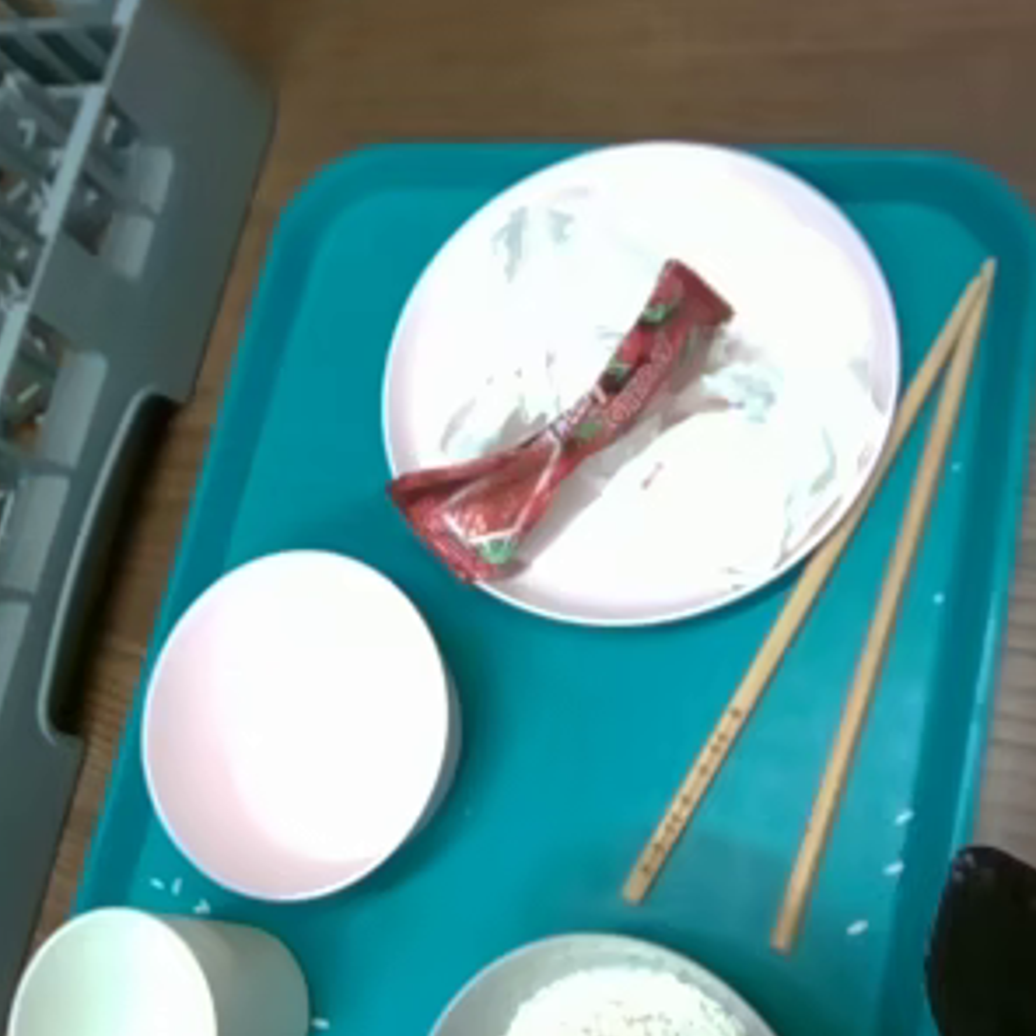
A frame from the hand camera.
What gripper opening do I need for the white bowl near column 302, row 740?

About 119 millimetres.

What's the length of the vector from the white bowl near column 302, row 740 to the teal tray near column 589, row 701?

About 110 millimetres.

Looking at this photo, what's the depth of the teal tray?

About 400 millimetres.

